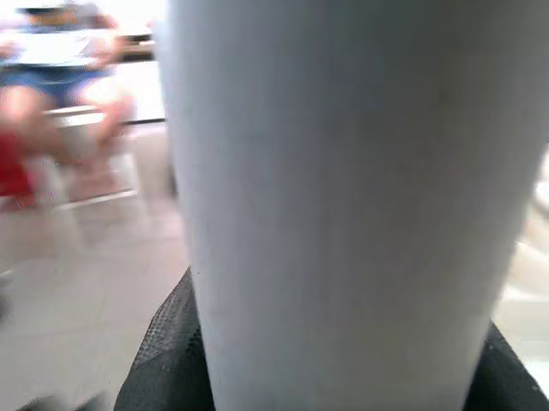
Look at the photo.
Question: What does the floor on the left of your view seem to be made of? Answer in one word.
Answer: Tile

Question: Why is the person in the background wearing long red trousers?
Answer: The person isn't wearing long red trousers; they seem to have blue shorts on, with bare legs.

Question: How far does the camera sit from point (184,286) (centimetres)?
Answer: 7.0

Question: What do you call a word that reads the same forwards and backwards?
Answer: A word that reads the same in both directions is called a palindrome.

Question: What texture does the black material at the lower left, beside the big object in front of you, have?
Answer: A fine mesh or woven texture

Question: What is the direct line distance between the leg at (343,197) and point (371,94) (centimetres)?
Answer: 1.4

